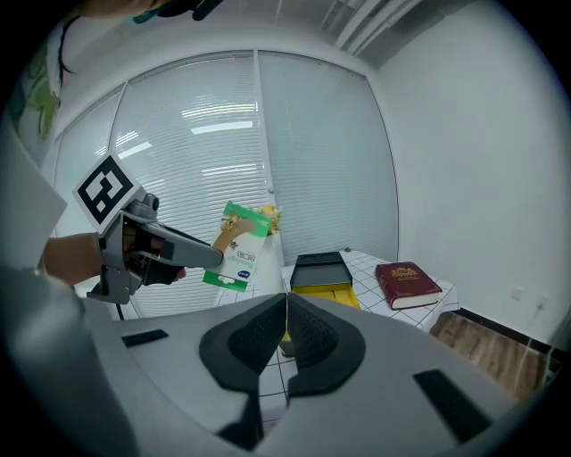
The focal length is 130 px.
Input: Which has the larger depth value, the surface at (227, 242) or the surface at (337, 130)?
Output: surface at (337, 130)
Input: what's the gap in depth from the surface at (216, 301) to the surface at (318, 180)
I need it in inches. Number only.
Output: 13
Input: Give me the depth of the surface at (167, 258). I need it in inches. Number only.
Output: 5
Input: What distance separates the surface at (353, 132) from the camera? I need it in inches. Number only.
Output: 33
Input: I need to know if the surface at (313, 117) is closer than 69 in to the camera. (Y/N)
Output: Y
Input: how far away is the surface at (167, 258) from the surface at (227, 242)
I need it in inches. Number only.
Output: 3
